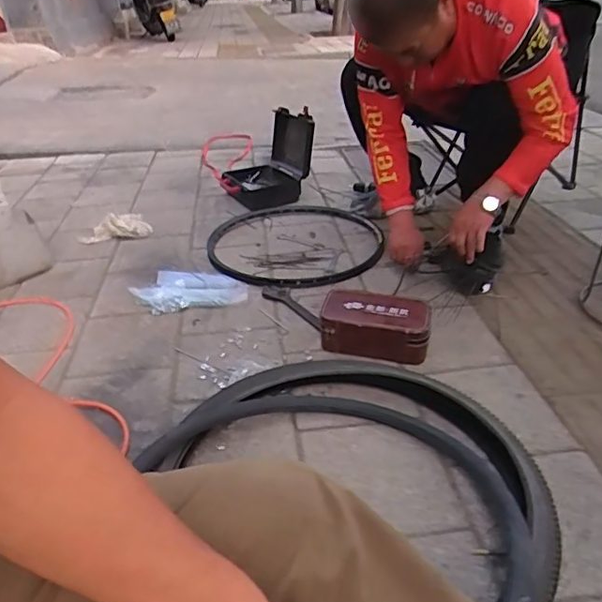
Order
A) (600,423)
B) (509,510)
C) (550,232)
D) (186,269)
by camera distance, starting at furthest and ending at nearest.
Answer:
1. (550,232)
2. (186,269)
3. (600,423)
4. (509,510)

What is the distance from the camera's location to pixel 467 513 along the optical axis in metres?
0.857

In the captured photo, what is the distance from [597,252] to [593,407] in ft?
2.067

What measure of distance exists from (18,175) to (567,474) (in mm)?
2406

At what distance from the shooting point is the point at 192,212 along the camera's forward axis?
1.936 meters

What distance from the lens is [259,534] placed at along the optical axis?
0.441 m

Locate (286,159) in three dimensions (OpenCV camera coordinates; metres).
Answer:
(-0.056, -0.538, 2.047)

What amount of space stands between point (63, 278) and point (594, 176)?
6.709 feet

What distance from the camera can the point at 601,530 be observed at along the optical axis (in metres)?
0.819

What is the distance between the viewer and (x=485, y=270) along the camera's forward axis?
4.408 ft

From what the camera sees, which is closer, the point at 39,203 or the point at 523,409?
the point at 523,409

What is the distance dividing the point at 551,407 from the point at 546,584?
0.395 metres

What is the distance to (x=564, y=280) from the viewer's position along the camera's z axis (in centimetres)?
143.1

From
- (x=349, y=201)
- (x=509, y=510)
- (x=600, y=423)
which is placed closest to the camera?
(x=509, y=510)

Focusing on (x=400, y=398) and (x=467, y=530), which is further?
(x=400, y=398)

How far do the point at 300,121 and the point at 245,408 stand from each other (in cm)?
122.3

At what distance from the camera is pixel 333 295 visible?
1226mm

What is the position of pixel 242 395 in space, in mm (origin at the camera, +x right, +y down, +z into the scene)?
(-117, 186, 1072)

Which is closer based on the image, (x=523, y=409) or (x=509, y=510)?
(x=509, y=510)

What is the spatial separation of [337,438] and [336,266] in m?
0.650

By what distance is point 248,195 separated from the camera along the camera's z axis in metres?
1.945

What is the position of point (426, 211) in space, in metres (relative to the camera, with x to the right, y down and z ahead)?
(0.421, -0.303, 1.825)

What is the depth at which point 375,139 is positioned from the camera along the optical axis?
1.412 metres
